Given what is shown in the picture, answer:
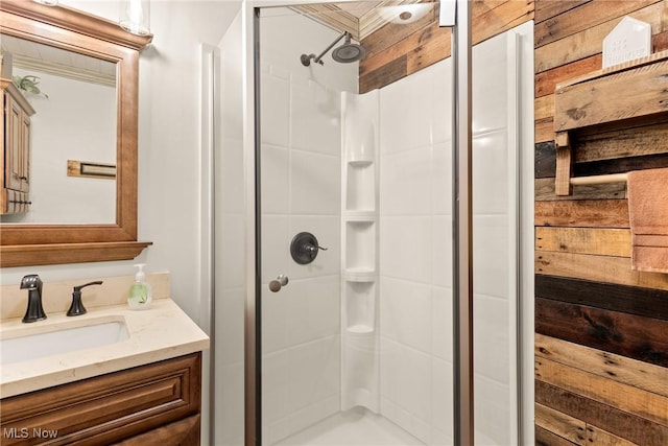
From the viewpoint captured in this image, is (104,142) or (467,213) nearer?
(467,213)

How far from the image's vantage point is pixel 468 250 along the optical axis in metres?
0.94

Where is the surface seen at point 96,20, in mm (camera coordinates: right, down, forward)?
(-832, -710, 1213)

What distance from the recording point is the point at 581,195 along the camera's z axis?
42.8 inches

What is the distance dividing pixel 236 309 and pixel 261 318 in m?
0.16

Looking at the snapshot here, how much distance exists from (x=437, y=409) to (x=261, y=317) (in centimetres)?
62

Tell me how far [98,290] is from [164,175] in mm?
476

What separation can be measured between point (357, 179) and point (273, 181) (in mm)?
260

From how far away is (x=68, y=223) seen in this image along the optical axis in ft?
3.82

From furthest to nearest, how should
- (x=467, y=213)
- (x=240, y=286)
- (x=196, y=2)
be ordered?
(x=196, y=2), (x=240, y=286), (x=467, y=213)

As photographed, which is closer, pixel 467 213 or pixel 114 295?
pixel 467 213

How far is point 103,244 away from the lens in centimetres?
120

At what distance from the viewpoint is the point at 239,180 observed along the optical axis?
115 centimetres

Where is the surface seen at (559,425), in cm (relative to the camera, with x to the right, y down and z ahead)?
(73, 66, 112)

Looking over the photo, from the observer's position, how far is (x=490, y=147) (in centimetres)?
114

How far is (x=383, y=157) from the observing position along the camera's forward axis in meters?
1.09

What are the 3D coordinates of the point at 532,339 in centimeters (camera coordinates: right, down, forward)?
(68, 40, 119)

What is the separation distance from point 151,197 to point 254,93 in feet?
2.02

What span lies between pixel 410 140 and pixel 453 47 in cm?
27

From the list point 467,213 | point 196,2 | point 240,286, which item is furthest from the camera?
point 196,2

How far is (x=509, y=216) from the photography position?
46.2 inches

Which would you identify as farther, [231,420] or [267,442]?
[231,420]

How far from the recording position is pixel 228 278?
1277mm
